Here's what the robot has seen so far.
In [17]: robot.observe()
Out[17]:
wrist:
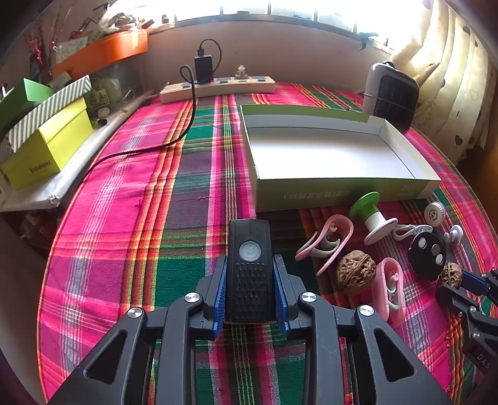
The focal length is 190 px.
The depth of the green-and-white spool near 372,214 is 13 centimetres.
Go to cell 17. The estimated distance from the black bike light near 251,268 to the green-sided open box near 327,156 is 17 centimetres.
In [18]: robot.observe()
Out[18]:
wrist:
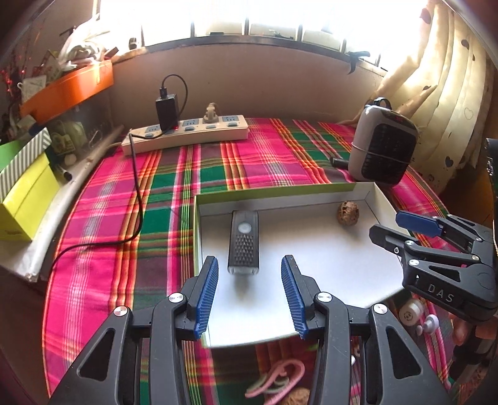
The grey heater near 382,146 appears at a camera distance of 22 centimetres.
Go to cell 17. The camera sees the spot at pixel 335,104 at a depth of 35 centimetres.
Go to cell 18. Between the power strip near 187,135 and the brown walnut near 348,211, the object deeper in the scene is the power strip.
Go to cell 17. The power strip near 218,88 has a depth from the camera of 34 centimetres.
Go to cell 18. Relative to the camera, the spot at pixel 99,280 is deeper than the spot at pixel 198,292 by 7 centimetres.
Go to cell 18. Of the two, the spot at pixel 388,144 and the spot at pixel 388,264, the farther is the spot at pixel 388,144.
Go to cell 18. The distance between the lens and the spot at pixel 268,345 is 13 centimetres.
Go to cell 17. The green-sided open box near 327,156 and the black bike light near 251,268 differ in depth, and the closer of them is the black bike light.
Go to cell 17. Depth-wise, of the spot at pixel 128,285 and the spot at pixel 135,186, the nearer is the spot at pixel 128,285.
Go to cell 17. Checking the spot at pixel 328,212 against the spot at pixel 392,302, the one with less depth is the spot at pixel 392,302.
